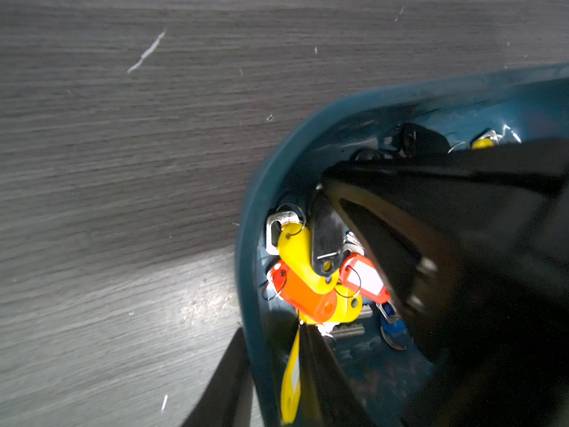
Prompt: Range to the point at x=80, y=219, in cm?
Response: about 10 centimetres

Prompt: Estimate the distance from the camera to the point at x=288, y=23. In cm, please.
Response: about 12 centimetres

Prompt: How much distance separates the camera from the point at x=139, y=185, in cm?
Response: about 11 centimetres

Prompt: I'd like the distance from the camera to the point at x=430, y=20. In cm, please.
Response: about 15 centimetres

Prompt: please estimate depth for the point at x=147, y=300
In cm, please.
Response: about 12 centimetres

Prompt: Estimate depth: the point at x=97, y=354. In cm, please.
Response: about 11 centimetres

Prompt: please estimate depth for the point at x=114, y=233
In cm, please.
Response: about 11 centimetres

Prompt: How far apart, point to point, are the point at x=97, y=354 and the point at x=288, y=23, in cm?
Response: about 18 centimetres

